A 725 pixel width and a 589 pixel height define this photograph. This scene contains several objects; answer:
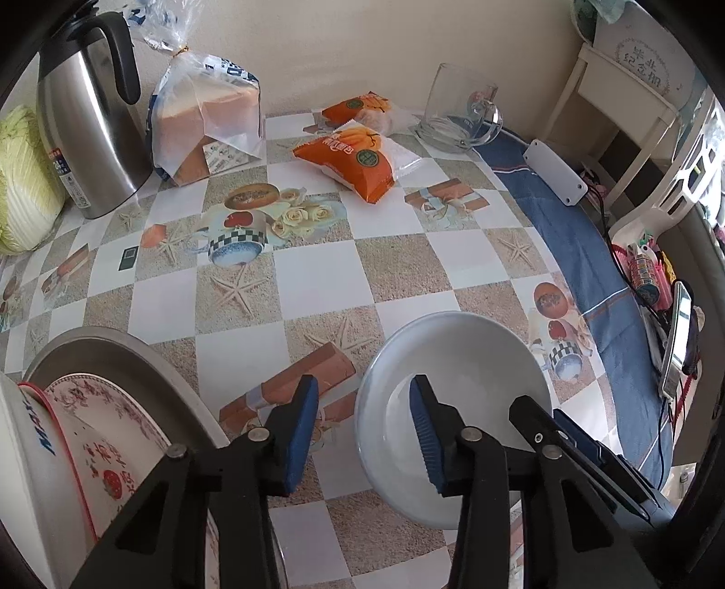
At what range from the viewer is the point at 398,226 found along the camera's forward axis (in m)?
0.238

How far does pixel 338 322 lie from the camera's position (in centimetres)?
19.1

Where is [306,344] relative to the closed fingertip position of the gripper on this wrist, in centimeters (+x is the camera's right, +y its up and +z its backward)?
(-3.6, 1.3, -5.1)

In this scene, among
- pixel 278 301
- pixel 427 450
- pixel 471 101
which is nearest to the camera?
pixel 427 450

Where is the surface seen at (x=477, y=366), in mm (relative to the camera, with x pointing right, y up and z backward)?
(69, -33, -153)

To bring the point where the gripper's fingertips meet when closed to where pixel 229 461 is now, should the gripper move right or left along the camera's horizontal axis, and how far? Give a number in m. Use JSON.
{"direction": "left", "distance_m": 0.037}

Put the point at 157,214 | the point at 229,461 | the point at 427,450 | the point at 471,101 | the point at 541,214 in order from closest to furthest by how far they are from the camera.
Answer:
the point at 229,461 < the point at 427,450 < the point at 157,214 < the point at 471,101 < the point at 541,214

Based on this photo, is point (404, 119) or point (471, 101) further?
point (404, 119)

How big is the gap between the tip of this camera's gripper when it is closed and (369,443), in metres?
0.029

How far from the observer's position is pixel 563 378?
0.636 ft

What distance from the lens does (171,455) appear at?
0.062m

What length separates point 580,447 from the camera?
11.4 centimetres

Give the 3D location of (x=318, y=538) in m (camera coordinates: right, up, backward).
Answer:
(-0.026, -0.139, -0.127)

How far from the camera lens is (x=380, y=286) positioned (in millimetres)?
208

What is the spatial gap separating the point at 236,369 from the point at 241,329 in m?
0.028

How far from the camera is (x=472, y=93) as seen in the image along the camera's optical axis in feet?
0.785

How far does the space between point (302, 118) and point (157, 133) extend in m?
0.213

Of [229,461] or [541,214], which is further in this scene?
[541,214]

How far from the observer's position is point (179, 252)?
19.8 cm

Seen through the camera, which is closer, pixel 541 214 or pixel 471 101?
pixel 471 101

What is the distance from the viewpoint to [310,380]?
0.115 meters

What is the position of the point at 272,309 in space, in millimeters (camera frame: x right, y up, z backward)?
(-63, 1, -189)

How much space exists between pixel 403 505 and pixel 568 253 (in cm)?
32.5

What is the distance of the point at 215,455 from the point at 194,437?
0.038 m

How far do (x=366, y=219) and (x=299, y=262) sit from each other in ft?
0.240

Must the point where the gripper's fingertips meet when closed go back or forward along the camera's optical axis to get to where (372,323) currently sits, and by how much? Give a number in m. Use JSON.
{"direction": "forward", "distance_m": 0.064}

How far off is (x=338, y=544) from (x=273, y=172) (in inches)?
12.69
